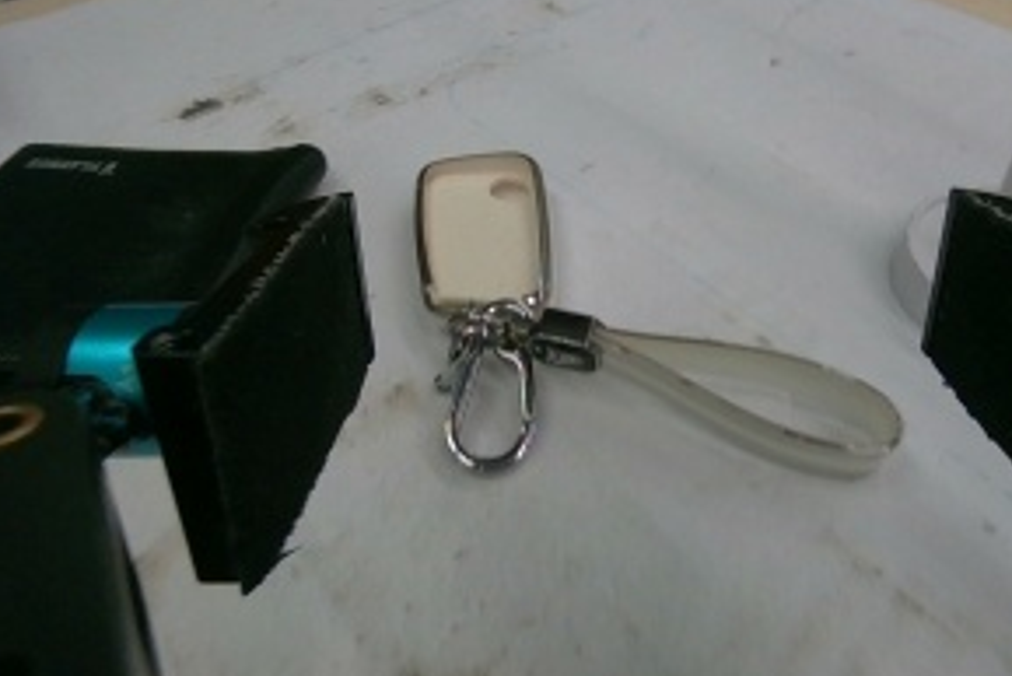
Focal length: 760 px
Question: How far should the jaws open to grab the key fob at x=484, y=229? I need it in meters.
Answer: Maybe 0.037 m.

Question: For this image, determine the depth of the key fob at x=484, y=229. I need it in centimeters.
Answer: Looks like 22.6 cm.

